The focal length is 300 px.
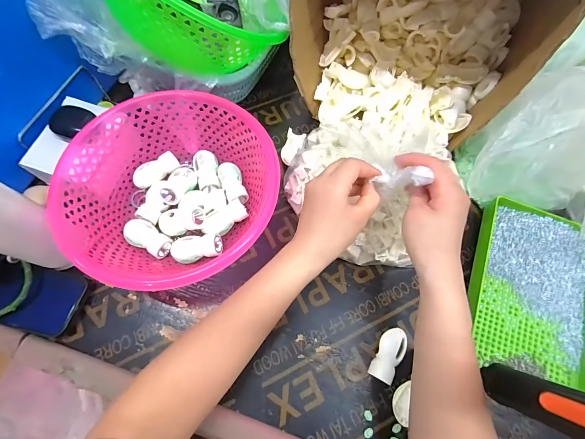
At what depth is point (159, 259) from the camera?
1.308 feet

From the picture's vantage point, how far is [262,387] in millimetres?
354

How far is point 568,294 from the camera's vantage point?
38.6 cm

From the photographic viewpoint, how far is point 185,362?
0.277 meters

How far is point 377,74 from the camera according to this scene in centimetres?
47.1

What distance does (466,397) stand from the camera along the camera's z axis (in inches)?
10.29

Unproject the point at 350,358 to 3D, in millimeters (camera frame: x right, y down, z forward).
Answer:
(72, 172, 367)

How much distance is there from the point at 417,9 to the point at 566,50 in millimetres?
280

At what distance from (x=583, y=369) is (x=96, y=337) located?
1.935ft

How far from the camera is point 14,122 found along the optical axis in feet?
1.238

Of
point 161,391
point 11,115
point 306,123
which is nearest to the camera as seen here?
point 161,391

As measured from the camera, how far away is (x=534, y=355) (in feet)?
1.186

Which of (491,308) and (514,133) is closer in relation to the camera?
(514,133)

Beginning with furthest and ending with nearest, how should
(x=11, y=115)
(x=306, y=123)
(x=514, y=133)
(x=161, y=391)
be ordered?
(x=306, y=123) → (x=11, y=115) → (x=514, y=133) → (x=161, y=391)

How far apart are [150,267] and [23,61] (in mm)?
294

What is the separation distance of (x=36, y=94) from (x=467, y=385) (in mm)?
595

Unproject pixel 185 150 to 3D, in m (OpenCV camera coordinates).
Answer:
(-0.166, -0.107, 0.458)

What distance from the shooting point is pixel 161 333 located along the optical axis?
0.374 meters

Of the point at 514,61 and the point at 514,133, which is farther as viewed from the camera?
the point at 514,61

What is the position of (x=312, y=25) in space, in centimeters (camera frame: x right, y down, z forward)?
(2.9, -27.9, 42.7)

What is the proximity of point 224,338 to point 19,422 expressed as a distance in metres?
0.680

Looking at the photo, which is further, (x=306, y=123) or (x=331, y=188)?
(x=306, y=123)

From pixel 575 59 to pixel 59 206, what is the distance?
0.774 metres
